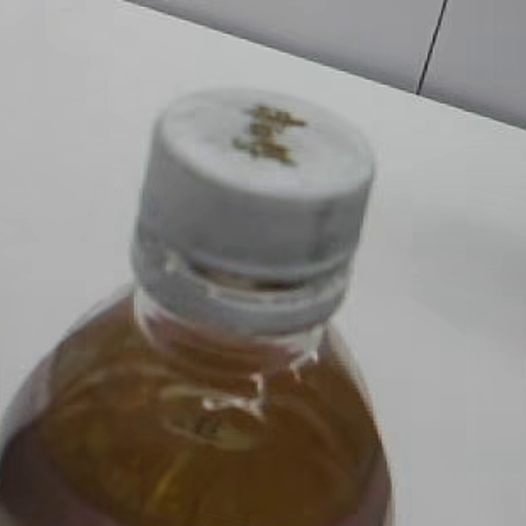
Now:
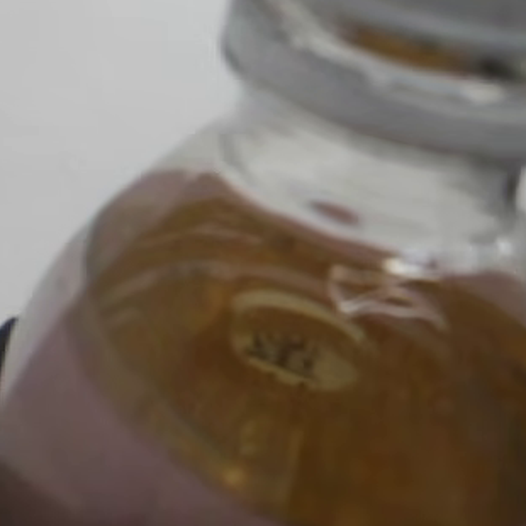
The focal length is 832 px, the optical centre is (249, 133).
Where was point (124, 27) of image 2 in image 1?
[145, 87]
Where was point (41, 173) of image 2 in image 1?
[65, 228]
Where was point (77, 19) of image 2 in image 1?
[102, 79]
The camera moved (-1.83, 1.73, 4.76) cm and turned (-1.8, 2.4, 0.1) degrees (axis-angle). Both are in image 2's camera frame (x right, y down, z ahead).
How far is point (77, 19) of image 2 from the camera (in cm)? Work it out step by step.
In image 1: (102, 79)
Lens distortion: small
Corrected for the turn = (102, 79) rotated by (1.8, -2.4, -0.1) degrees = (65, 52)
Shift in y = 52 − 19 = 33 px
Pixels from centre = 52 − 133 = -81 px
Depth = (focal length × move down − pixels from centre × move ahead) / shift = (832 × 1.73 − (-81) × 4.76) / 33 = (1439.36 − (-385.56)) / 33 = 1824.92 / 33 = 55.3 cm
